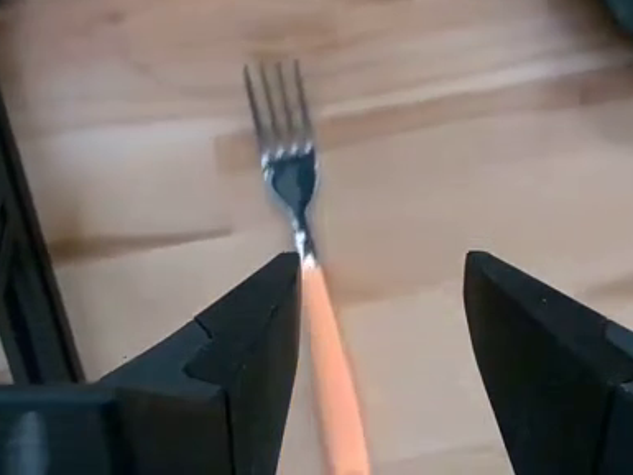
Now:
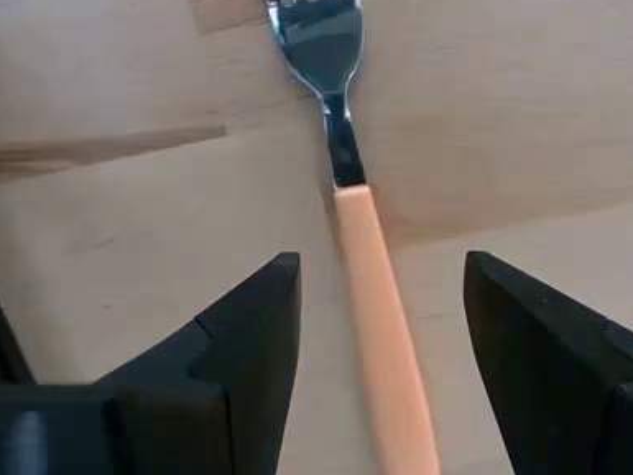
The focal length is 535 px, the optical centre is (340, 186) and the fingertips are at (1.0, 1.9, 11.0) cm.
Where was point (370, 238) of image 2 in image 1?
[321, 300]
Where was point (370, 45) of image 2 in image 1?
[322, 181]
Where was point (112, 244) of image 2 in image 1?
[151, 303]
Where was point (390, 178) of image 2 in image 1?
[334, 262]
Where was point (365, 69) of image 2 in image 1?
[319, 195]
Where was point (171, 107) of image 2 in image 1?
[199, 217]
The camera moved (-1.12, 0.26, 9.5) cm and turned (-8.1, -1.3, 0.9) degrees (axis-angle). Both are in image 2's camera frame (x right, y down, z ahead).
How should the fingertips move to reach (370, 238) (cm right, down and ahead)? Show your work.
In image 1: (321, 300)
Lens distortion: small
With the camera's turn undone = (321, 300) rotated by (8.1, 1.3, -0.9) degrees = (335, 223)
Shift in x = 335 - 370 = -35 px
Pixels from centre = 335 - 340 = -5 px
Depth = (focal length × move right - pixels from centre × move ahead) / shift = (535 × (-1.12) - (-5) × 9.5) / (-35) = (-599.2 - (-47.5)) / (-35) = -551.7 / (-35) = 15.8 cm
Right of the camera = (x - centre x) × depth / focal length = (370 - 340) × 15.8 / 535 = 0.9 cm
Down from the camera = (y - centre y) × depth / focal length = (238 - 186) × 15.8 / 535 = 1.5 cm
From the fingertips = (right, down, depth) - fingertips = (0.9, 1.5, 15.8) - (1.0, 1.9, 11.0) = (-0.1, -0.4, 4.8) cm
Between the fingers? no
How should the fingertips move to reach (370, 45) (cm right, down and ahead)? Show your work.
In image 1: (322, 181)
Lens distortion: small
With the camera's turn undone = (322, 181) rotated by (8.1, 1.3, -0.9) degrees = (333, 105)
Shift in y = 105 - 45 = 60 px
Pixels from centre = 105 - 186 = -81 px
Depth = (focal length × move down - pixels from centre × move ahead) / shift = (535 × 0.26 - (-81) × 9.5) / 60 = (139.1 - (-769.5)) / 60 = 908.6 / 60 = 15.1 cm
Right of the camera = (x - centre x) × depth / focal length = (370 - 340) × 15.1 / 535 = 0.8 cm
Down from the camera = (y - centre y) × depth / focal length = (45 - 186) × 15.1 / 535 = -4.0 cm
From the fingertips = (right, down, depth) - fingertips = (0.8, -4.0, 15.1) - (1.0, 1.9, 11.0) = (-0.2, -5.9, 4.1) cm
Between the fingers? no
